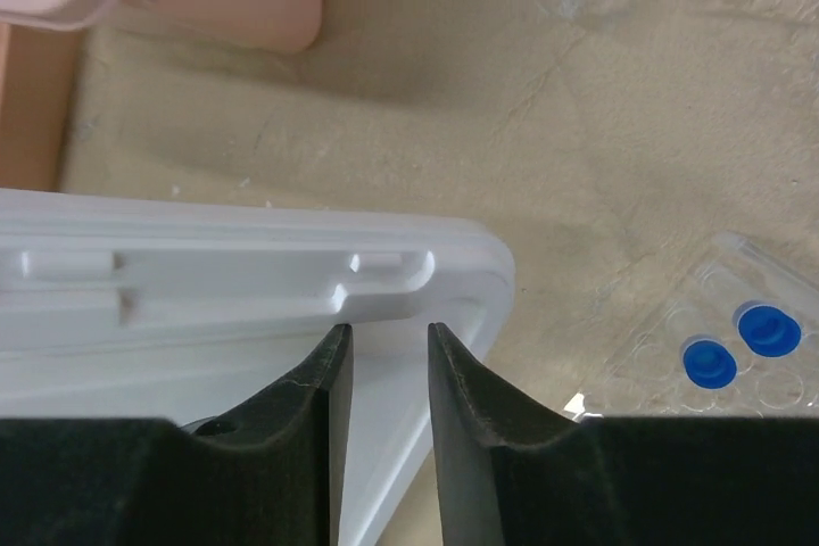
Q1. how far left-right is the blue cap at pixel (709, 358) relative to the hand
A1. Best guess: 3.7 in right.

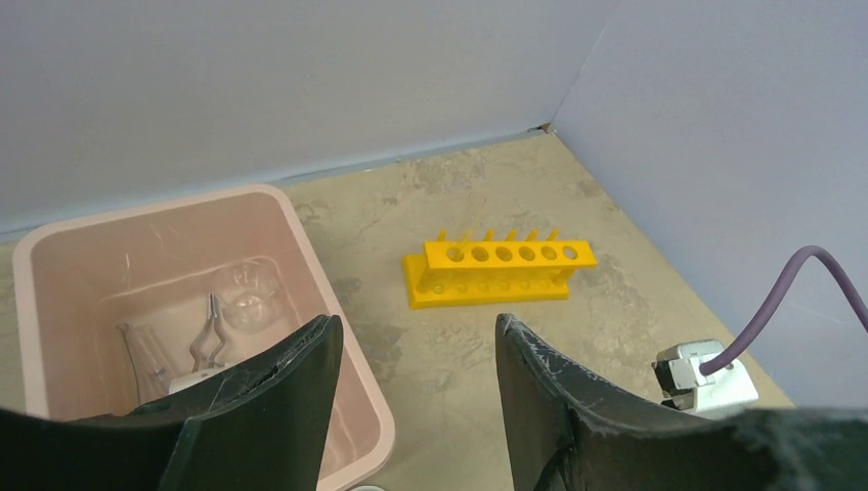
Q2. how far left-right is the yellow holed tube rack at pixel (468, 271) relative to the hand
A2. Best guess: 1.6 in right.

